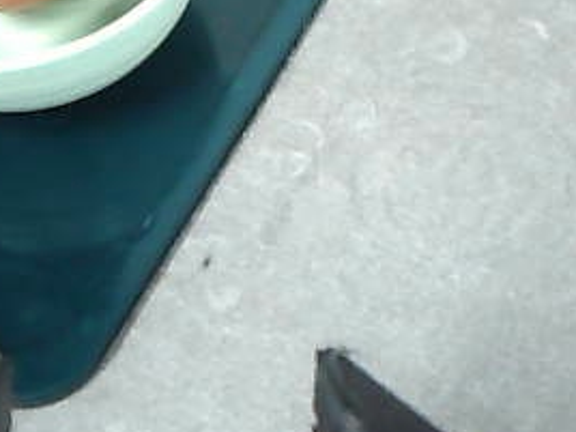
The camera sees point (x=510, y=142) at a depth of 32.9 cm.
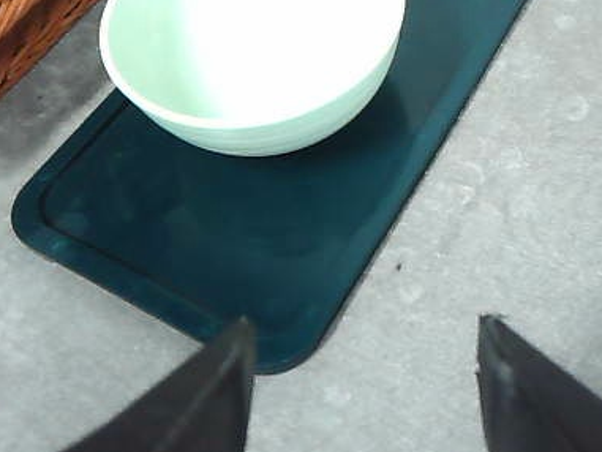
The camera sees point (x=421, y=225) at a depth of 31.5 cm.
